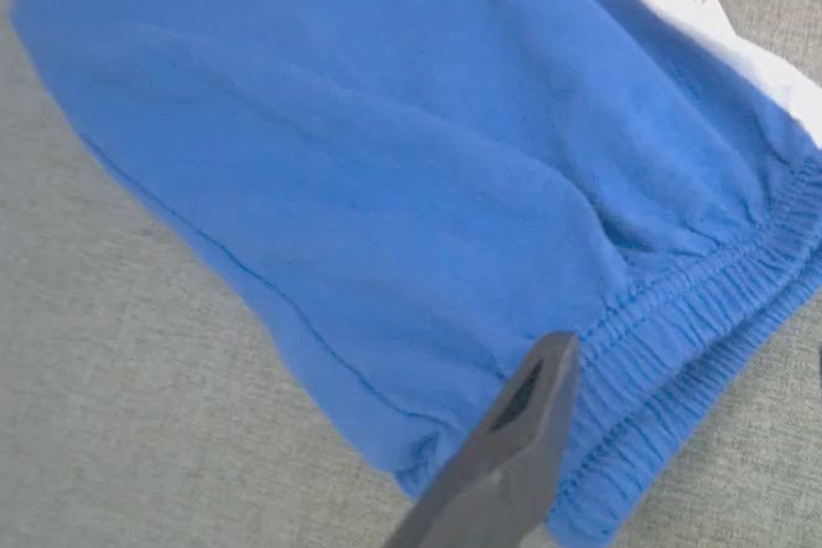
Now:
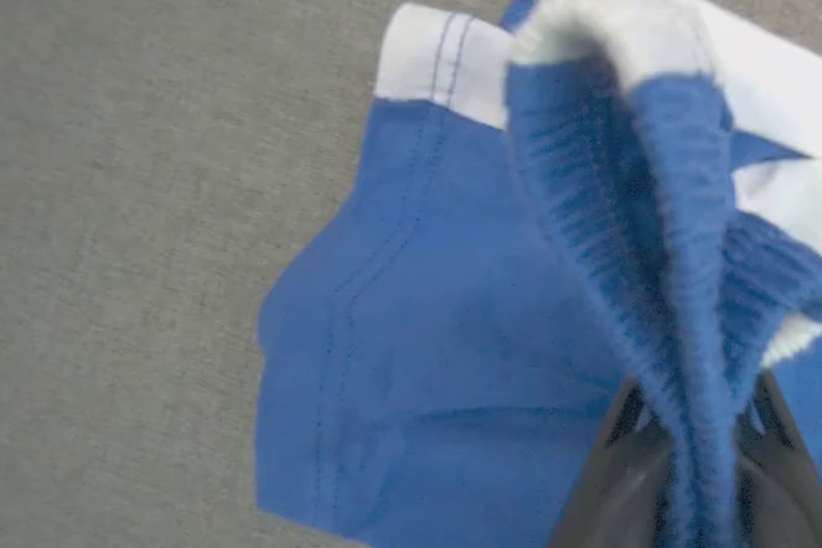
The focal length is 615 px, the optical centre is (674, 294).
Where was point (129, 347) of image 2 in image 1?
[159, 408]
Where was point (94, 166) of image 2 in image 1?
[146, 230]
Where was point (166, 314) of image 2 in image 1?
[199, 368]
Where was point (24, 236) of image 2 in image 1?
[72, 305]
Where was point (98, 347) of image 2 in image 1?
[128, 412]
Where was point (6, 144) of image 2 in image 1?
[68, 220]
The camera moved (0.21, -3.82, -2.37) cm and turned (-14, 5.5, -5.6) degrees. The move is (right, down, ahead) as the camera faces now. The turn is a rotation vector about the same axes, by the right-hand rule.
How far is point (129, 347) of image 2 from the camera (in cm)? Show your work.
Match in image 1: (159, 408)
Lens distortion: too large to triangulate
Estimated depth: about 17.7 cm
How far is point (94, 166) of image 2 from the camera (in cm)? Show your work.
Match in image 1: (146, 230)
Lens distortion: too large to triangulate
Estimated depth: about 17.6 cm
